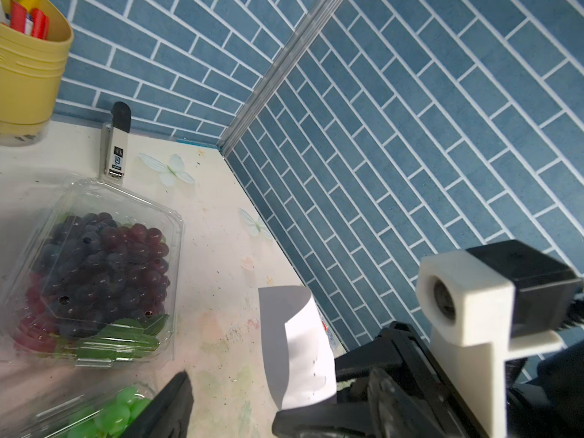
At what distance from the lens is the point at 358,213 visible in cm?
63.3

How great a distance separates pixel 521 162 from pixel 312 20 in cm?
52.8

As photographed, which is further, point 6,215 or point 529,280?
point 6,215

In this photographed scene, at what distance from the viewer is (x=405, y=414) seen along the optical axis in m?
0.072

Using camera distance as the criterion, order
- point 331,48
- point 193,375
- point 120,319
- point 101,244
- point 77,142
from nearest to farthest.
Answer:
point 120,319, point 101,244, point 193,375, point 77,142, point 331,48

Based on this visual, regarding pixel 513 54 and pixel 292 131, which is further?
pixel 292 131

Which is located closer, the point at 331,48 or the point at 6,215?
the point at 6,215

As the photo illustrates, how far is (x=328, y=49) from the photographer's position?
0.630 meters

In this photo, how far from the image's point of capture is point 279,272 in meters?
0.604

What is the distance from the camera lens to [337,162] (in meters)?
0.644

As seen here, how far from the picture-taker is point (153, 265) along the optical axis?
294 mm

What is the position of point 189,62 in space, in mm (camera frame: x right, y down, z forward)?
(-210, -295, 505)

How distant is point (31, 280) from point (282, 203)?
56.5 centimetres

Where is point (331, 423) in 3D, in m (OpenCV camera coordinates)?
(0.020, 0.097, 0.119)

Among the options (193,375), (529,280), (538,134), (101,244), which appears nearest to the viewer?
(529,280)

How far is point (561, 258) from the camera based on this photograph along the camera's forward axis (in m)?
0.481

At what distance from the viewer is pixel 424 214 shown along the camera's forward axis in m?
0.569

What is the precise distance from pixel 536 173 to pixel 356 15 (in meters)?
0.483

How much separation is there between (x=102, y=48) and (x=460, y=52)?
2.132ft

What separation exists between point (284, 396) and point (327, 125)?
0.619 metres

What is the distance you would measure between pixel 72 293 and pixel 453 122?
671 millimetres

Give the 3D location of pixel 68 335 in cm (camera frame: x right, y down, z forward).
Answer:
(-19.7, 9.5, 19.9)

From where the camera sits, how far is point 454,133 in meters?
0.536
